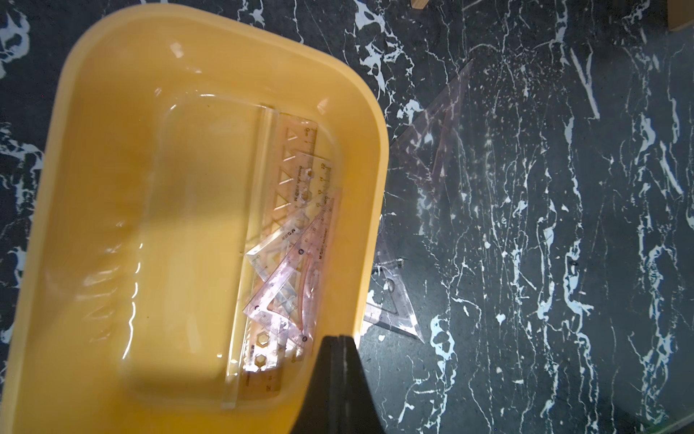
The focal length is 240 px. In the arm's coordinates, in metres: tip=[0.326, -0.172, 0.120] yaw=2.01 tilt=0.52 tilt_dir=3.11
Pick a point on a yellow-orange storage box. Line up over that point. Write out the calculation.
Yellow-orange storage box: pixel (93, 59)
Going straight down, the gripper lands at: (306, 279)
Offset right in the image ≈ -0.107 m
Offset up in the image ≈ 0.119 m
Image right, in the arm's axes = (cos(yaw), sin(yaw)) = (cos(2.01), sin(2.01)) = (-0.425, 0.905)
Image up, in the arm's axes = (-sin(yaw), cos(yaw)) = (-0.905, -0.425)
Move = offset right · image right + offset up · image up = -0.107 · (-0.425, 0.905) + 0.119 · (-0.905, -0.425) = (-0.062, -0.147) m
Goal = tip + move = (0.326, -0.172) + (-0.062, -0.147) = (0.264, -0.319) m
Distance to move = √((-0.062)² + (-0.147)²) = 0.160 m
Lined up already (within 0.02 m)? 0.160 ≥ 0.02, so no
